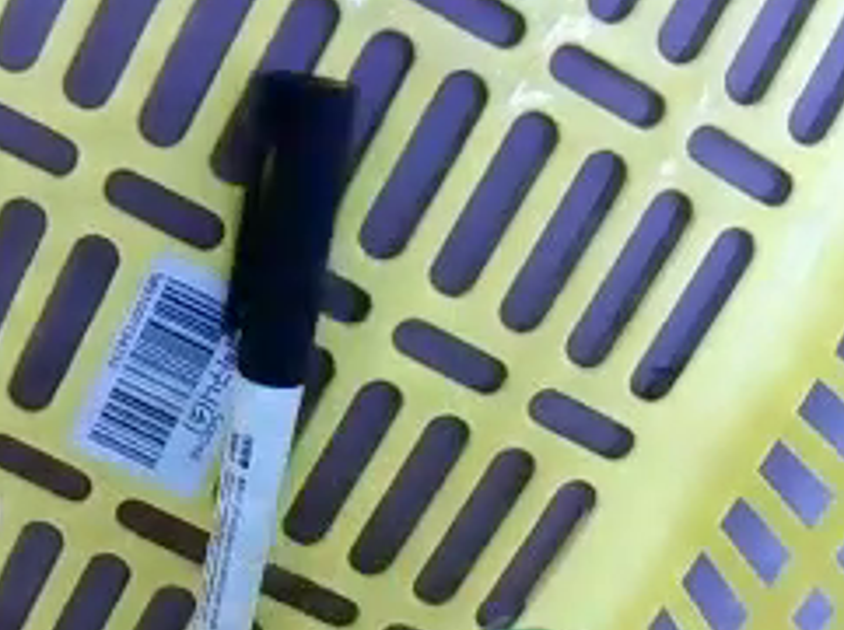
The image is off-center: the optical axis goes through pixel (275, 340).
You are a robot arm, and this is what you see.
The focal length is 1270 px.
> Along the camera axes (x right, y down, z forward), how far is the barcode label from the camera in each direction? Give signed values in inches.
(-0.8, 0.5, 8.7)
